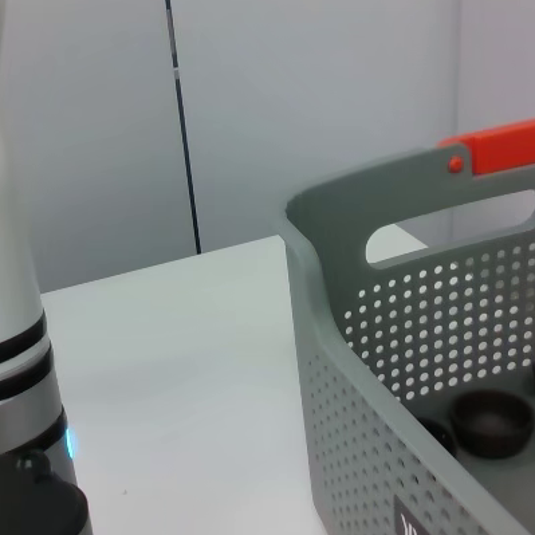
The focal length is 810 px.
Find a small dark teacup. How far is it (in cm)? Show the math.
Pixel: (488, 420)
Edges: (492, 389), (492, 459)
Size in the image = 459 - 389 = 70 px
Actual size ~ 4.4 cm
Distance from the camera = focal length * actual size / size in the image = 810 * 4.4 / 70 = 50.9 cm
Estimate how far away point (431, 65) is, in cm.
85.0
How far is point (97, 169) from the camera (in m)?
0.86
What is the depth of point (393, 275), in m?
0.47
